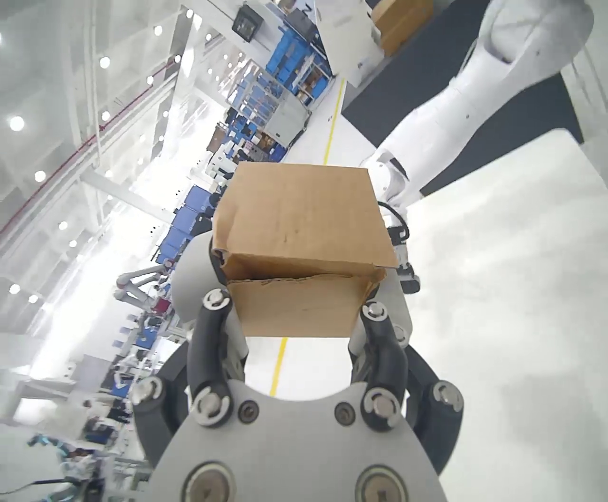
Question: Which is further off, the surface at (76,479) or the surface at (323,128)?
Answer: the surface at (323,128)

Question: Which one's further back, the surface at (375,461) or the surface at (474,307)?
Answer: the surface at (474,307)

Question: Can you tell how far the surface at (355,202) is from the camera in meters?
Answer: 0.12 meters

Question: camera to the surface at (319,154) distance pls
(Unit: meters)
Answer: 4.07 meters

